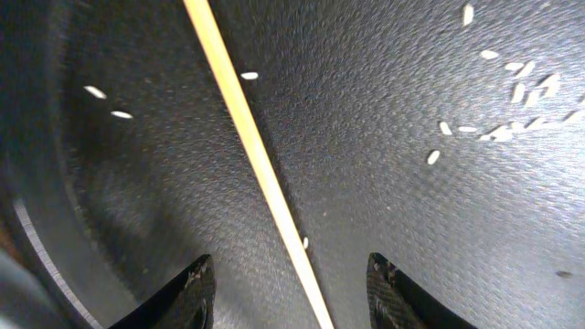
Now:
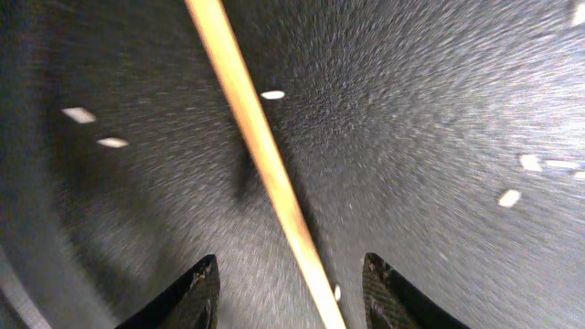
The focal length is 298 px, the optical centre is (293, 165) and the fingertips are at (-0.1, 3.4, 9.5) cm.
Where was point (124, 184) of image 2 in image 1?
[129, 150]
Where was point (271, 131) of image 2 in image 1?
[248, 104]
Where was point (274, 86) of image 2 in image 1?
[251, 68]
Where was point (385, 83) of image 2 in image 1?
[334, 66]
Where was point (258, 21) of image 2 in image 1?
[237, 18]
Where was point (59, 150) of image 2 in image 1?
[75, 122]
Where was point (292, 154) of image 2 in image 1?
[265, 123]
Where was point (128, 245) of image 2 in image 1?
[131, 204]
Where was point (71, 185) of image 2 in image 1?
[84, 151]
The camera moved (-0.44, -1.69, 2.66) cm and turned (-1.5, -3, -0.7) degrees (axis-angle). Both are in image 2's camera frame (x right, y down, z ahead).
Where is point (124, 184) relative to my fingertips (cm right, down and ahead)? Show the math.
Same point in image 1: (129, 150)
Lens distortion: small
Without the rotation = (129, 150) rotated by (1.5, 3, 0.7) degrees = (149, 141)
Shift in y = 141 - 184 = -43 px
Pixels from centre = 141 - 165 = -24 px
Depth = (focal length · move down - pixels from centre · move ahead) / shift = (298 · (-1.69) - (-24) · 2.66) / (-43) = (-503.62 - (-63.84)) / (-43) = -439.78 / (-43) = 10.2 cm
Right of the camera = (x - centre x) · depth / focal length = (124 - 293) · 10.2 / 298 = -5.8 cm
Down from the camera = (y - centre y) · depth / focal length = (184 - 165) · 10.2 / 298 = 0.7 cm
From the fingertips = (right, down, depth) - fingertips = (-5.8, 0.7, 10.2) - (-0.1, 3.4, 9.5) = (-5.7, -2.7, 0.7) cm
Between the fingers? no
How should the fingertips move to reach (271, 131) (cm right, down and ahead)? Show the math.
Same point in image 1: (248, 104)
Lens distortion: small
Without the rotation = (248, 104) rotated by (1.5, 3, 0.7) degrees = (264, 96)
Shift in y = 96 - 131 = -35 px
Pixels from centre = 96 - 165 = -69 px
Depth = (focal length · move down - pixels from centre · move ahead) / shift = (298 · (-1.69) - (-69) · 2.66) / (-35) = (-503.62 - (-183.54)) / (-35) = -320.08 / (-35) = 9.1 cm
Right of the camera = (x - centre x) · depth / focal length = (271 - 293) · 9.1 / 298 = -0.7 cm
Down from the camera = (y - centre y) · depth / focal length = (131 - 165) · 9.1 / 298 = -1.0 cm
From the fingertips = (right, down, depth) - fingertips = (-0.7, -1.0, 9.1) - (-0.1, 3.4, 9.5) = (-0.6, -4.4, -0.4) cm
Between the fingers? no
